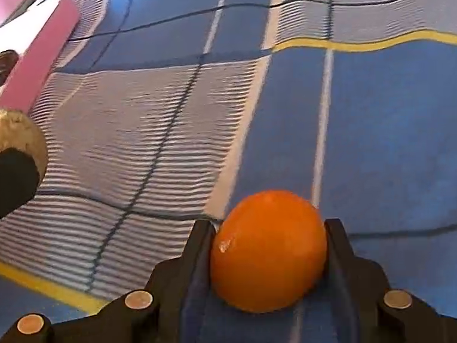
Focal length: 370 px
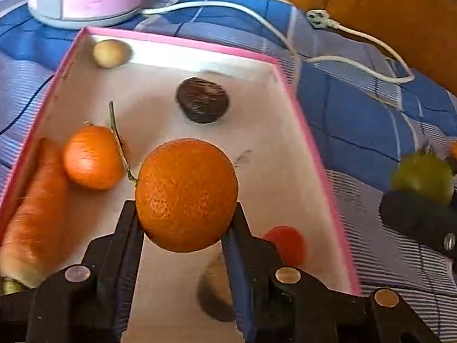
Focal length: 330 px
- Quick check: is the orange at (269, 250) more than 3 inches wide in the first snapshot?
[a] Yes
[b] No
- [b] No
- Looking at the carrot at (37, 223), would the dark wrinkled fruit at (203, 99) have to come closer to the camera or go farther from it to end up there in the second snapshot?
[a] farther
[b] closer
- [b] closer
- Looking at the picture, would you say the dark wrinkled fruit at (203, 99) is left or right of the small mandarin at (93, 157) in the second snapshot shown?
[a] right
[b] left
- [a] right
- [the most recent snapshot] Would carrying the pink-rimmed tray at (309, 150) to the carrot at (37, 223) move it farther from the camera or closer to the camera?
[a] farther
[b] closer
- [b] closer
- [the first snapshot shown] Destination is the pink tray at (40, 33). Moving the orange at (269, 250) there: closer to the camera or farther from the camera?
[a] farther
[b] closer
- [a] farther
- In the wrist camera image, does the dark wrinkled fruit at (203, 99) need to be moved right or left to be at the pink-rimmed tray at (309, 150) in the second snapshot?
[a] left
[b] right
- [b] right
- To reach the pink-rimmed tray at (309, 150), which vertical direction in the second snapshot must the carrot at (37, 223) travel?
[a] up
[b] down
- [a] up
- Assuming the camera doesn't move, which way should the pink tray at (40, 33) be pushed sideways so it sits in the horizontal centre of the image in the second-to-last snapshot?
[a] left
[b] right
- [b] right
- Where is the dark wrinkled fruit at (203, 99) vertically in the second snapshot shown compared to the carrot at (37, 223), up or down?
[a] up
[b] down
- [a] up
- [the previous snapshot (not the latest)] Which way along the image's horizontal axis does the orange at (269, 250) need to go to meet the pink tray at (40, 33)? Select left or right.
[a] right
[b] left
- [b] left
